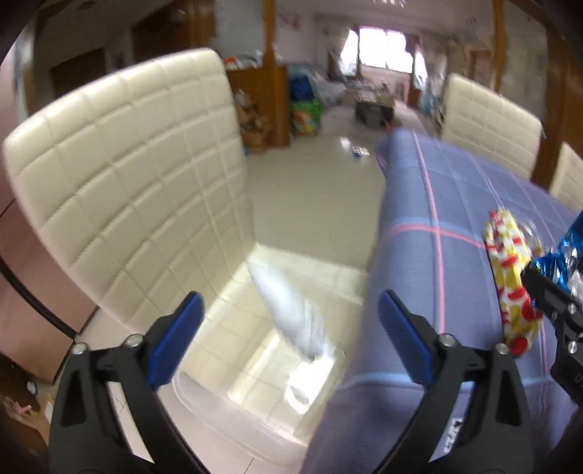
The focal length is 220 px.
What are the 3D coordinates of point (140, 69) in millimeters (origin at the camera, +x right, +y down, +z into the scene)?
(-215, -236, 200)

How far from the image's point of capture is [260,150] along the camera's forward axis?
2041mm

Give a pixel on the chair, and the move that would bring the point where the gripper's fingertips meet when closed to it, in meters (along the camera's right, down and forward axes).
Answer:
[127,204], offset (-0.215, -0.075, 0.108)

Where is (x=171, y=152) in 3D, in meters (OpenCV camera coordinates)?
(-0.178, -0.122, 0.287)

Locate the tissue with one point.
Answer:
(292, 313)

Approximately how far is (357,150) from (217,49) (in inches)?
74.53

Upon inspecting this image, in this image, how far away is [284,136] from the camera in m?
2.127

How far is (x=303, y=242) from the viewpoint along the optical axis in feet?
4.128

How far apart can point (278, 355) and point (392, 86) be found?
6.072 m

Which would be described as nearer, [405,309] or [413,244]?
[405,309]

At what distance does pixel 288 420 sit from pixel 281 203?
4.389 feet

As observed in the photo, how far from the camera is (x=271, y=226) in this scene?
135.8cm

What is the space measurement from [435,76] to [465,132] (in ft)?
17.495

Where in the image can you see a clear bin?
[254, 393]

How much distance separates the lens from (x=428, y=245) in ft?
0.643

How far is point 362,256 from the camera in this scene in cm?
117.8

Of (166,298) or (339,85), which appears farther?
(339,85)

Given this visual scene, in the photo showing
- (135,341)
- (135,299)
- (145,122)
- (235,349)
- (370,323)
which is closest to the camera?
(135,341)

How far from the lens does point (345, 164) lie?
1.936 m

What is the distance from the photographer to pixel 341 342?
40.1 cm
